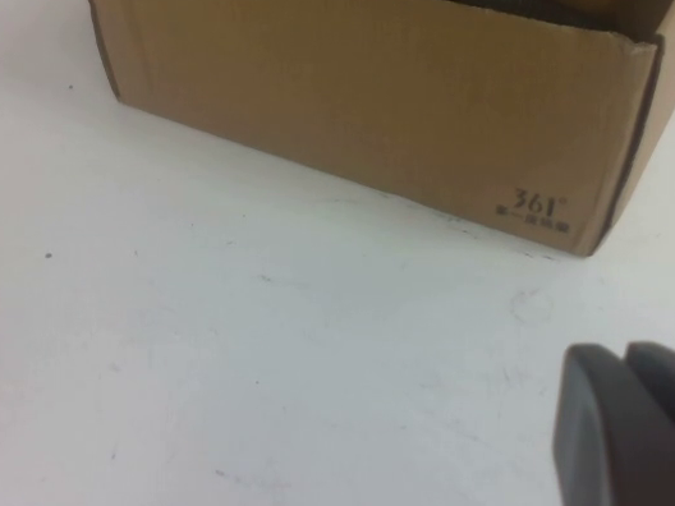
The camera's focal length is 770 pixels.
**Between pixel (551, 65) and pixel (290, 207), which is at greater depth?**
pixel (290, 207)

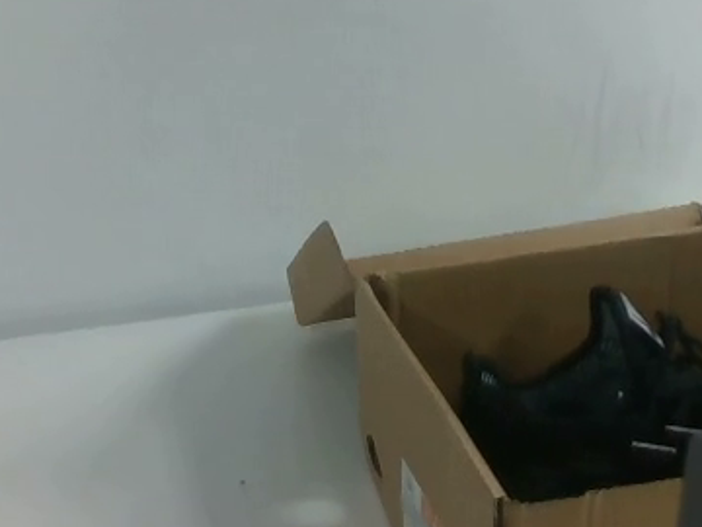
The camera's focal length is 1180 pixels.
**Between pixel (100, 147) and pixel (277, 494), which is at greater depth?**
pixel (100, 147)

